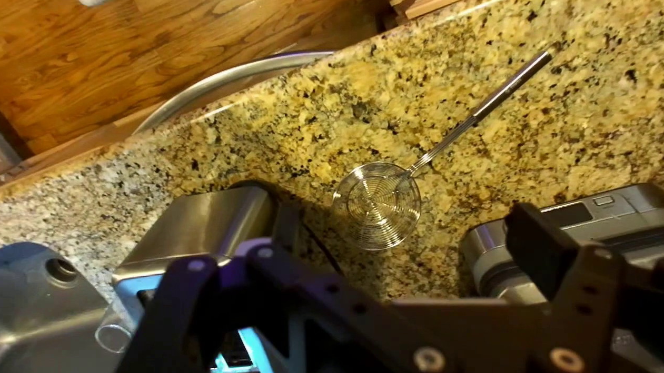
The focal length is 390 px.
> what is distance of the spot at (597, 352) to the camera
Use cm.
7.0 centimeters
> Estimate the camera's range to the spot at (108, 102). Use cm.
161.6 centimeters
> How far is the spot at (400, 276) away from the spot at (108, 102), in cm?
148.8 centimeters
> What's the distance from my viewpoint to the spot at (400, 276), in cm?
70.4 centimeters
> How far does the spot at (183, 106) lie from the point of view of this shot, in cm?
69.4 centimeters
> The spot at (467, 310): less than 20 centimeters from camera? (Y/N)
Y
